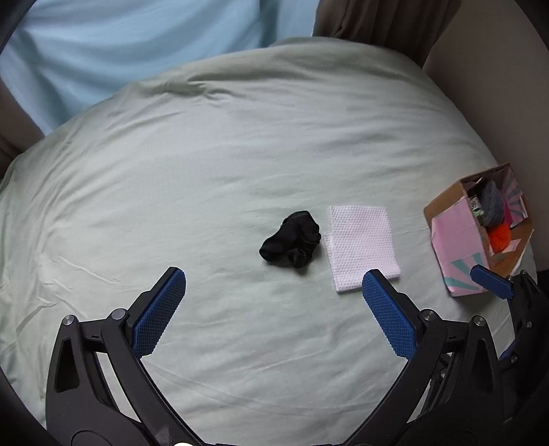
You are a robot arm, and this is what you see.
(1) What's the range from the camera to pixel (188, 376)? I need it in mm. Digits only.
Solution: 181
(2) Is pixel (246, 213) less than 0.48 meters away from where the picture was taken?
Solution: Yes
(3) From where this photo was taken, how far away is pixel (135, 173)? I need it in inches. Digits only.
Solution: 11.3
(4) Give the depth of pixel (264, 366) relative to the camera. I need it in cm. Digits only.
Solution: 19.6
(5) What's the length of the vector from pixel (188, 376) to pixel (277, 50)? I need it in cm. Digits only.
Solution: 61.7
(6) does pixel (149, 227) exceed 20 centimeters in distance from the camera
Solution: Yes
